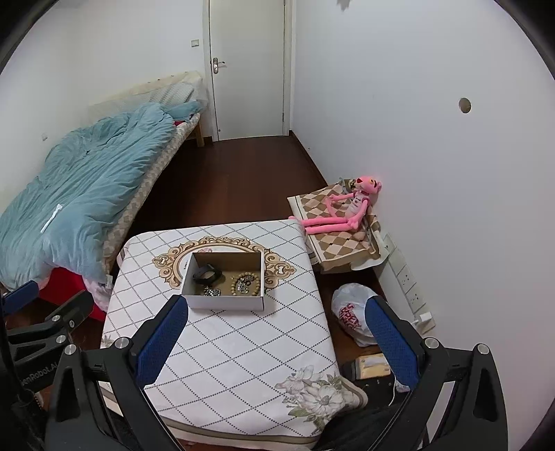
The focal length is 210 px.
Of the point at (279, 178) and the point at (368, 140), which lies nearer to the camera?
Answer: The point at (368, 140), it seems.
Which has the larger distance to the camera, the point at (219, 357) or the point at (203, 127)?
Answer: Probably the point at (203, 127).
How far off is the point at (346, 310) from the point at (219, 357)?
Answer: I'd say 51.9 centimetres.
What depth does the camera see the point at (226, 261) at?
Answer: About 51.2 centimetres.
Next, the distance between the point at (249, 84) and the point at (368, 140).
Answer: About 173.3 centimetres.
